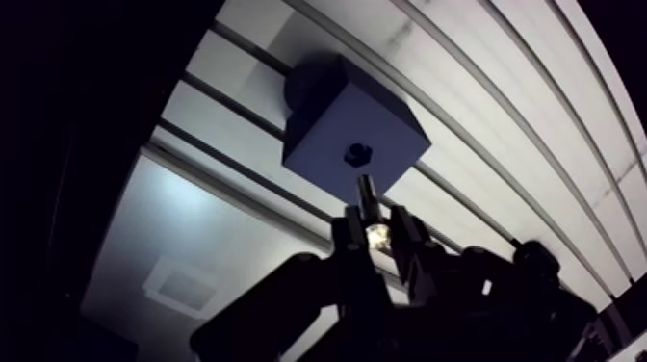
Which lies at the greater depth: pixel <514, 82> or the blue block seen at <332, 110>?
Pixel <514, 82>, it's more distant.
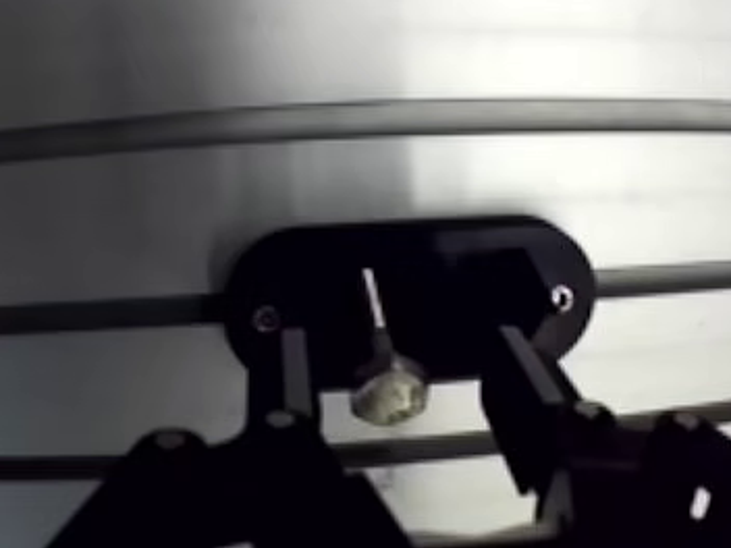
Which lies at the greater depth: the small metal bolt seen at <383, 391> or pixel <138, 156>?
Pixel <138, 156>, it's more distant.
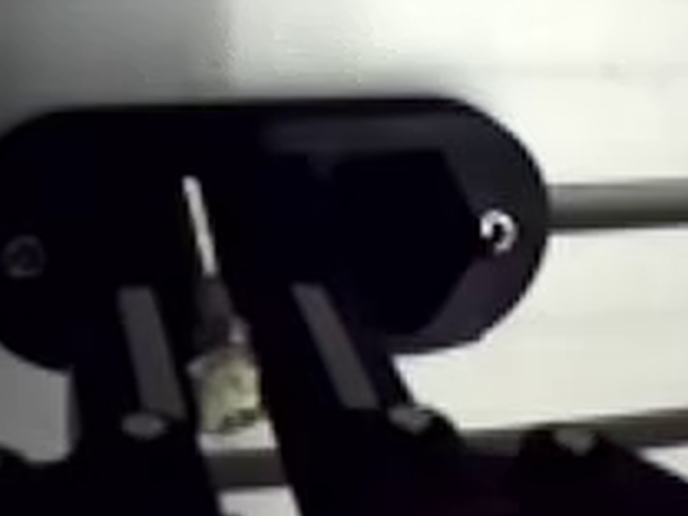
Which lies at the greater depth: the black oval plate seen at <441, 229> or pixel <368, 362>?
The black oval plate seen at <441, 229>, it's more distant.
